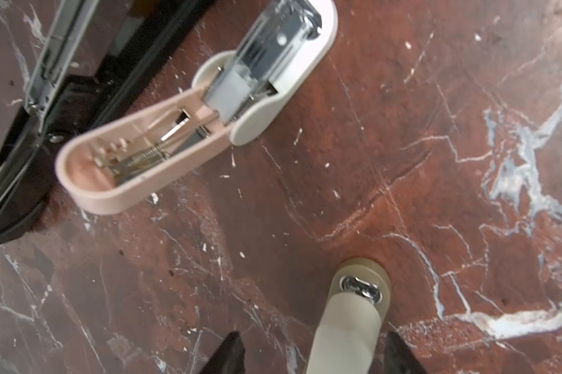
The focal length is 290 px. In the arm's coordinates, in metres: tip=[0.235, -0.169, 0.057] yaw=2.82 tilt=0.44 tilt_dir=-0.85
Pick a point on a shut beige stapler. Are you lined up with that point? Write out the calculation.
Shut beige stapler: pixel (344, 341)
Where the gripper would land: (324, 322)
Error right in the image ≈ 0.008 m
Error up in the image ≈ -0.004 m
Image right, in the arm's axes = (cos(yaw), sin(yaw)) = (cos(2.82), sin(2.82)) = (-0.949, 0.316)
Image up, in the arm's axes = (-sin(yaw), cos(yaw)) = (-0.316, -0.949)
Move = error right × image right + error up × image up = 0.008 × (-0.949, 0.316) + (-0.004) × (-0.316, -0.949) = (-0.006, 0.006) m
Target = tip + move = (0.235, -0.169) + (-0.006, 0.006) = (0.229, -0.163) m
Length of the move = √((-0.006)² + 0.006²) = 0.008 m
Lined up (within 0.02 m)? 0.008 < 0.02, so yes
